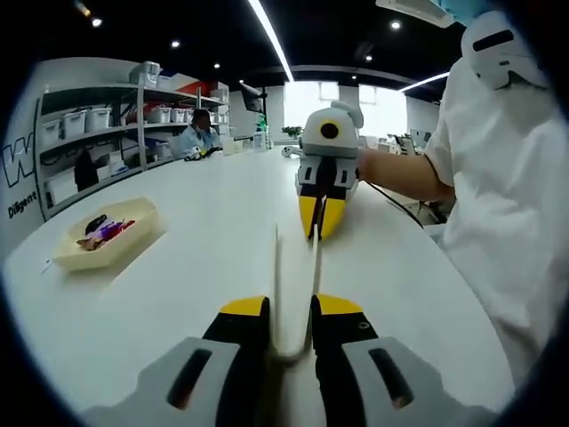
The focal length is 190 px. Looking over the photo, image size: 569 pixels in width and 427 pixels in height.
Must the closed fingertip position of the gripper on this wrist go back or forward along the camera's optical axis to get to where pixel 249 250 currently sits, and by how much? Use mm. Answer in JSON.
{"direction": "forward", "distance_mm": 67}

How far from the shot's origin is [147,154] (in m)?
2.072

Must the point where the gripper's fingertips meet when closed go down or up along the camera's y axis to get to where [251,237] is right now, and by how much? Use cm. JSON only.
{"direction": "up", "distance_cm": 2.2}

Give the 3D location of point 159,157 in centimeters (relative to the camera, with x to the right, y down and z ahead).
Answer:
(-193.4, -85.0, 223.8)

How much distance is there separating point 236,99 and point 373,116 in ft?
13.897

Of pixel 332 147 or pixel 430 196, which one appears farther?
pixel 430 196

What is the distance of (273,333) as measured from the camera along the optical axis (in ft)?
0.340

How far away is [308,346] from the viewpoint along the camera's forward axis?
3.70 inches

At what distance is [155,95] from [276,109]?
3.776 m

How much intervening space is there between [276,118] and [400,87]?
13.478 feet

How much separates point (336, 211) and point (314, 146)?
81 millimetres

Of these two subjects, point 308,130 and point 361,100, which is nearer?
point 308,130

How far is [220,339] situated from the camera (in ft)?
0.211

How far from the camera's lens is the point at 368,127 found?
503.7cm

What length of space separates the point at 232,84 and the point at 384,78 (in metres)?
4.464

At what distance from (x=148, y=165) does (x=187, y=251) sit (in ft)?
7.959

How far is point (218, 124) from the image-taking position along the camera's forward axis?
3.853 m

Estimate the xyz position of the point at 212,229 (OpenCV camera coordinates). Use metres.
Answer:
(-0.100, 0.021, 0.233)

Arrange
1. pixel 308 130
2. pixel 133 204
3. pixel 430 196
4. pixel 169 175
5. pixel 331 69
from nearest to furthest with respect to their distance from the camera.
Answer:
pixel 308 130 < pixel 133 204 < pixel 430 196 < pixel 169 175 < pixel 331 69

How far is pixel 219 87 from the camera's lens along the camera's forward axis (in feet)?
12.749

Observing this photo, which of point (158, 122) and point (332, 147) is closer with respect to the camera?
point (332, 147)

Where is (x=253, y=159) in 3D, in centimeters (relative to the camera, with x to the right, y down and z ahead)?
(-16.7, -25.9, 86.5)

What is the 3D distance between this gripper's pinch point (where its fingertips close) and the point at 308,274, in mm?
39

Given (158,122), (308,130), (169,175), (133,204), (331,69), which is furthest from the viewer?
(331,69)

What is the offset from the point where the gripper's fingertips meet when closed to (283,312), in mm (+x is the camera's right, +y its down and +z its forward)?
(-1, 20, -4)

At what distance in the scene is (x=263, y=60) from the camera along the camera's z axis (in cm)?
344.0

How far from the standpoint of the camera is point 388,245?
0.627 feet
